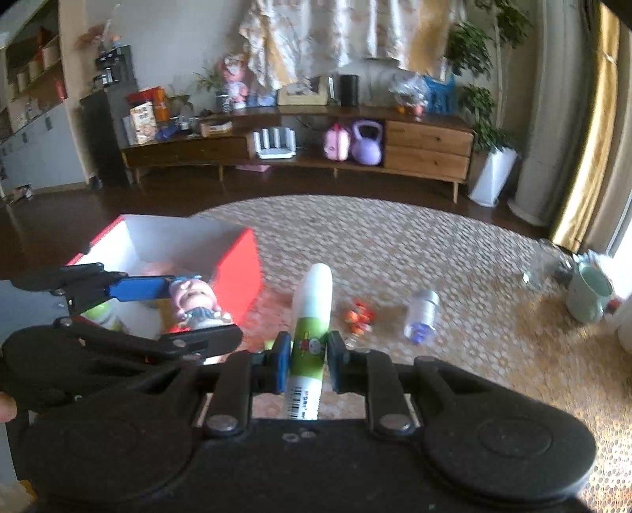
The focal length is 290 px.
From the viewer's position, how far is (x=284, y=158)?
5.896 ft

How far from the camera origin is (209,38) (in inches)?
60.43

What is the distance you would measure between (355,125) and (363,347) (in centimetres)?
152.3

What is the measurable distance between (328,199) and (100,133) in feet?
7.774

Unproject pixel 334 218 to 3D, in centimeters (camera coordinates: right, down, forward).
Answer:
(5.1, -10.4, 59.6)

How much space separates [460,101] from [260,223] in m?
1.613

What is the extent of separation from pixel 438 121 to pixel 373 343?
5.150ft

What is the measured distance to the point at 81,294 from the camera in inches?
5.72

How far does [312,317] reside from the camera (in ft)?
0.474

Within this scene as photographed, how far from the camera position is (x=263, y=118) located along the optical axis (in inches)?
67.16

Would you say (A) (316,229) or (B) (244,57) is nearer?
(A) (316,229)

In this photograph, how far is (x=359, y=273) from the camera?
469 mm

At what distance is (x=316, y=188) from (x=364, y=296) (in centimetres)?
147.6

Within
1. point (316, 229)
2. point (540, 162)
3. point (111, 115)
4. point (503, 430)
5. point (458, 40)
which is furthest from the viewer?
point (111, 115)

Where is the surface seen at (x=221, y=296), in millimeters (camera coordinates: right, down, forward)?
(-105, 33, 337)

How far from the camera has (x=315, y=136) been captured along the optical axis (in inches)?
74.85

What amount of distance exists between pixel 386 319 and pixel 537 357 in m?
0.242

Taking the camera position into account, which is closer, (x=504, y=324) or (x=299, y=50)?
(x=504, y=324)

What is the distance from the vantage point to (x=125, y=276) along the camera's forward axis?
18.6 cm

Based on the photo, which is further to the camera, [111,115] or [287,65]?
[111,115]

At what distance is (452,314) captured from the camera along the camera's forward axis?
392mm

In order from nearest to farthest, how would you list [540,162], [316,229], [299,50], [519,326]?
[519,326] → [316,229] → [540,162] → [299,50]

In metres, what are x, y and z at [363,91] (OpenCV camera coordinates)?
(0.348, -1.153, 1.642)
